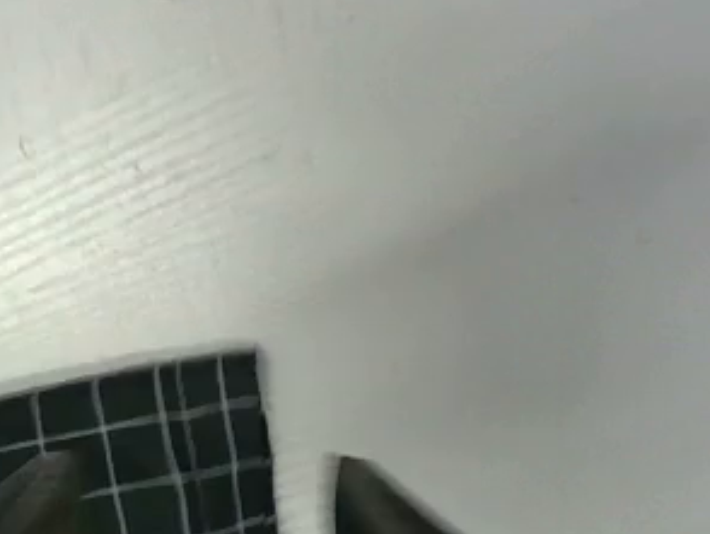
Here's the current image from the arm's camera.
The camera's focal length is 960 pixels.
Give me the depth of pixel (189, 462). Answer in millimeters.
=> 245 millimeters
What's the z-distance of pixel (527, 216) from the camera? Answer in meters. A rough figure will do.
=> 0.25 meters
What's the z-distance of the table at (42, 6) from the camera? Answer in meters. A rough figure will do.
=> 0.23 meters
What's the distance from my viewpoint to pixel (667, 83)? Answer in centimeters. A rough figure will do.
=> 25 centimeters
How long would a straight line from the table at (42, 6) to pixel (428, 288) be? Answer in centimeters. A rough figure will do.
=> 12 centimeters
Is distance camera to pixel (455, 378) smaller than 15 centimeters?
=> nope
